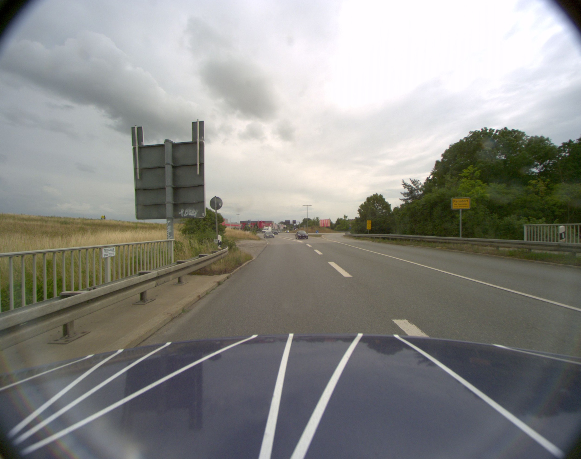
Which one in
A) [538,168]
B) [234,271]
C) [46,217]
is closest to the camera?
[234,271]

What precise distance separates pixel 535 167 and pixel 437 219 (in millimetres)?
14702

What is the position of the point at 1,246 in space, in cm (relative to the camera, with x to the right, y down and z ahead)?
(-1509, 75, 1061)

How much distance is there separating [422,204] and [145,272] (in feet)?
74.9

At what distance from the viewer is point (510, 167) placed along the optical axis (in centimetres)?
2055

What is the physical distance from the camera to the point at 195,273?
18.2 ft

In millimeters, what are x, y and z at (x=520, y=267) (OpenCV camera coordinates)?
(8296, 1289, 7389)

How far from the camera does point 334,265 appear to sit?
8.82m

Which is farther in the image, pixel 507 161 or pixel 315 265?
pixel 507 161

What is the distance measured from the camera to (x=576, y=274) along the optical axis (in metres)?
6.19

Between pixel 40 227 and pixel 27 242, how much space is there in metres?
16.0

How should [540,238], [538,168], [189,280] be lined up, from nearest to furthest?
[189,280], [540,238], [538,168]

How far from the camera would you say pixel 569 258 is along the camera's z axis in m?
7.14

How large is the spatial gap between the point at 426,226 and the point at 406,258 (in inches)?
524

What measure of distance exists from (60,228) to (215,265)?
27.6m

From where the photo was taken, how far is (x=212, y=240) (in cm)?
1090

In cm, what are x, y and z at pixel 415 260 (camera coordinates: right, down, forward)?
(581, 132, 954)

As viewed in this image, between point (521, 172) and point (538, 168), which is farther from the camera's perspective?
point (538, 168)

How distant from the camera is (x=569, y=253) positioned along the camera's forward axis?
6961 mm

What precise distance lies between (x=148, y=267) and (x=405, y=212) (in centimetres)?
2713

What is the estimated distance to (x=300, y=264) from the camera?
919 cm

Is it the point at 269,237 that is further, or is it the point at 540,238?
the point at 269,237

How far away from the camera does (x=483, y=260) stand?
8994mm
